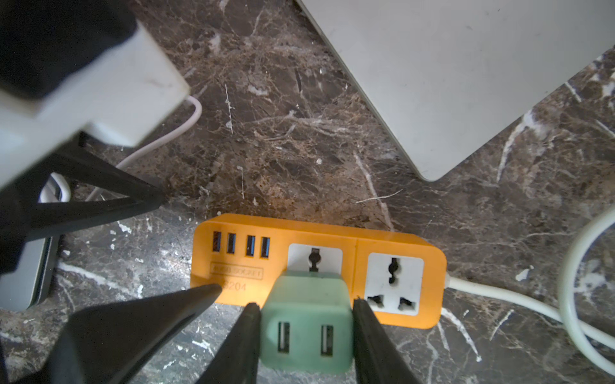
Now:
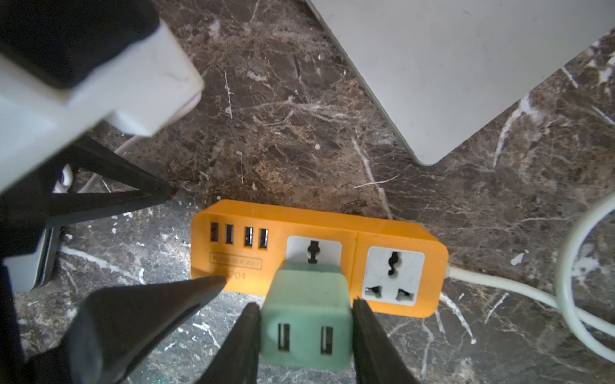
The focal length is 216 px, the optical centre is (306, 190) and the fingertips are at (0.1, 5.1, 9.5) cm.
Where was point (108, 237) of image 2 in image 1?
[106, 253]
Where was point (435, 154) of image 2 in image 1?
[438, 169]
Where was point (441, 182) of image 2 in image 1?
[445, 197]
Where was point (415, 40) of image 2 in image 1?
[417, 54]
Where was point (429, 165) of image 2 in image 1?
[433, 180]
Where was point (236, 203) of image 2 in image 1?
[238, 215]
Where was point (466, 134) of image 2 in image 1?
[471, 149]
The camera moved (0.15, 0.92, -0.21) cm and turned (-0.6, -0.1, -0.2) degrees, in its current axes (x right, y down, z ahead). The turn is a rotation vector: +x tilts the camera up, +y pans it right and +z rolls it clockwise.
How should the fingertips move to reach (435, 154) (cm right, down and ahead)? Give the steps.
In image 1: (438, 169)
Lens distortion: small
Corrected for the turn = (438, 169) rotated by (0.6, 0.1, 0.2) degrees = (439, 167)
Shift in y = 167 - 154 = 13 px
Pixels from centre = 167 - 190 = -23 px
Depth = (focal length * move down - pixels from centre * move ahead) / shift = (216 * 0.92 - (-23) * (-0.21)) / 13 = (198.72 - 4.83) / 13 = 193.89 / 13 = 14.9 cm
Right of the camera ≈ 8.9 cm
Down from the camera ≈ -2.3 cm
From the fingertips = (right, down, depth) - fingertips = (8.9, -2.3, 14.9) - (0.1, 5.1, 9.5) = (8.8, -7.4, 5.4) cm
If I closed now, would that point be between the fingertips? no
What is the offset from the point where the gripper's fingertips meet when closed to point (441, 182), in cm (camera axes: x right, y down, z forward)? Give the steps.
In image 1: (445, 197)
Lens distortion: small
Corrected for the turn = (445, 197) rotated by (0.6, 0.1, 0.2) degrees = (445, 195)
Shift in y = 195 - 182 = 13 px
Pixels from centre = 195 - 190 = 5 px
Depth = (focal length * move down - pixels from centre * move ahead) / shift = (216 * 0.92 - 5 * (-0.21)) / 13 = (198.72 - (-1.05)) / 13 = 199.77 / 13 = 15.4 cm
Right of the camera = (x - centre x) * depth / focal length = (441 - 306) * 15.4 / 216 = 9.6 cm
Down from the camera = (y - centre y) * depth / focal length = (182 - 190) * 15.4 / 216 = -0.6 cm
From the fingertips = (right, down, depth) - fingertips = (9.6, -0.6, 15.4) - (0.1, 5.1, 9.5) = (9.5, -5.7, 5.9) cm
If I closed now, would that point be between the fingertips? no
